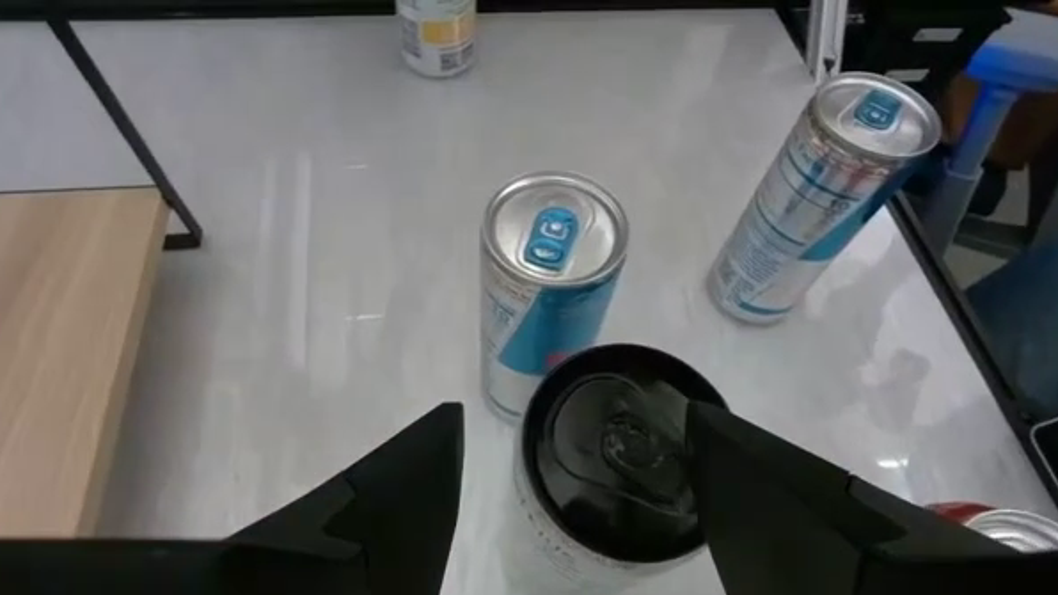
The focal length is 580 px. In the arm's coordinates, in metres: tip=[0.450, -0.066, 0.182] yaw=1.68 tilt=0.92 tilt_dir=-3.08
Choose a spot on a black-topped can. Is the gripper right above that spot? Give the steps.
Black-topped can: at (616, 466)
Going straight down, the gripper lands at: (554, 473)
Gap right in the picture ~ 0.015 m
Gap up in the picture ~ 0.001 m
Picture right, in the arm's axes = (cos(yaw), sin(yaw)) = (cos(1.68), sin(1.68)) = (-0.109, 0.994)
Picture up, in the arm's axes = (-sin(yaw), cos(yaw)) = (-0.994, -0.109)
Move = gap right * picture right + gap up * picture up = 0.015 * (-0.109, 0.994) + 0.001 * (-0.994, -0.109) = (-0.003, 0.015) m
Target = tip + move = (0.450, -0.066) + (-0.003, 0.015) = (0.447, -0.051) m
Distance to move = sqrt((-0.003)**2 + 0.015**2) = 0.015 m
Lined up (within 0.02 m)? 0.015 < 0.02, so yes
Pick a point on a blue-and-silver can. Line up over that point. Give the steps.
Blue-and-silver can: at (545, 285)
Going straight down, the gripper lands at: (554, 473)
Gap right in the picture ~ 0.003 m
Gap up in the picture ~ 0.070 m
Picture right, in the arm's axes = (cos(yaw), sin(yaw)) = (cos(1.68), sin(1.68)) = (-0.109, 0.994)
Picture up, in the arm's axes = (-sin(yaw), cos(yaw)) = (-0.994, -0.109)
Move = gap right * picture right + gap up * picture up = 0.003 * (-0.109, 0.994) + 0.070 * (-0.994, -0.109) = (-0.070, -0.005) m
Target = tip + move = (0.450, -0.066) + (-0.070, -0.005) = (0.380, -0.071) m
Distance to move = sqrt((-0.070)**2 + (-0.005)**2) = 0.070 m
Lined up already (within 0.02 m)? 0.070 >= 0.02, so no
